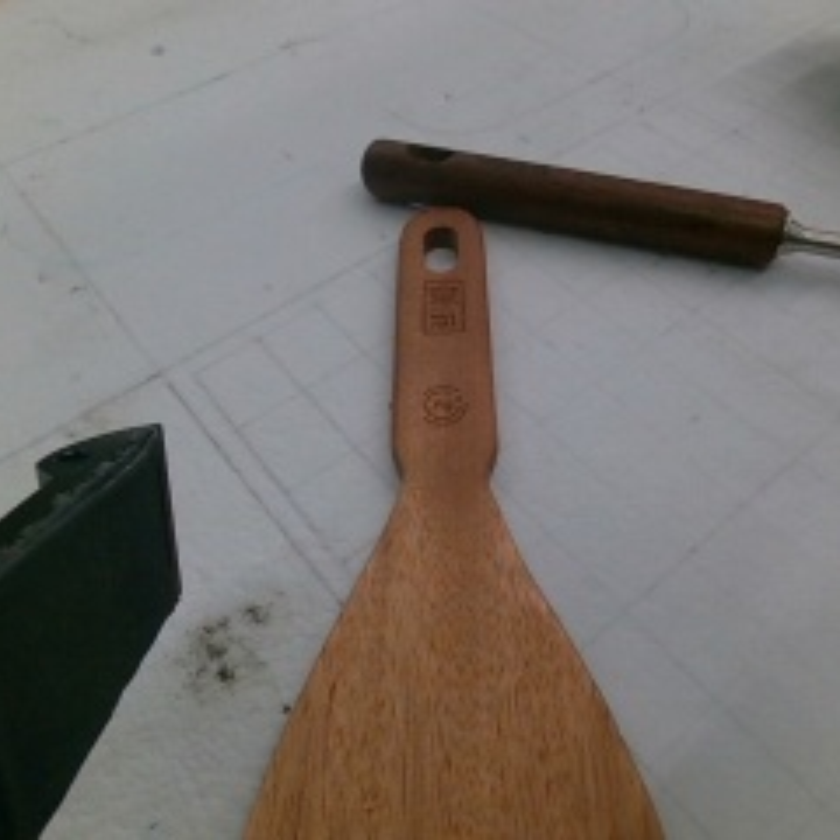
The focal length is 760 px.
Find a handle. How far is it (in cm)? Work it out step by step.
Location: (621, 211)
Endpoints: (361, 168), (783, 238)
Size in the image = √((783 - 361)² + (238 - 168)²) = 428 px
Real size ≈ 12.6 cm
Depth = focal length · real size / size in the image = 760 · 12.6 / 428 = 22.4 cm
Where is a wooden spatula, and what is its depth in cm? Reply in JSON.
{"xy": [453, 740], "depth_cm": 13.6}
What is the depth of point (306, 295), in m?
0.218
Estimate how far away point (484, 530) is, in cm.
16.3
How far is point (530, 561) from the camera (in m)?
0.165
